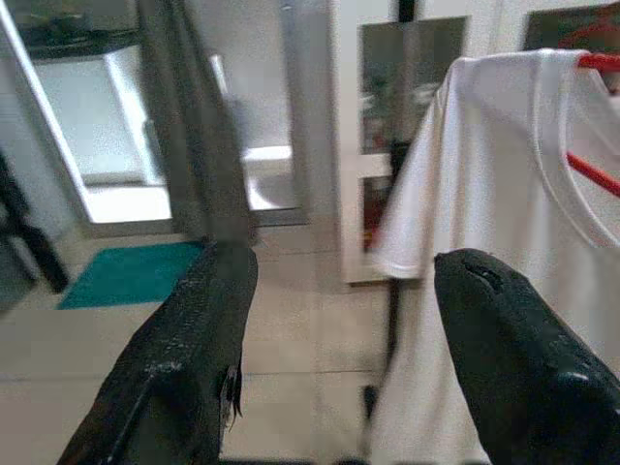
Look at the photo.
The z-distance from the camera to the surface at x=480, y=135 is 36 centimetres.
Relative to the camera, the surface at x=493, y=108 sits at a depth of 35 centimetres.
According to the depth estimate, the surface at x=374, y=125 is 104 centimetres from the camera.
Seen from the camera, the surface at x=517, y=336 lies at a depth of 7 centimetres.
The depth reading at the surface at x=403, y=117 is 42 centimetres.
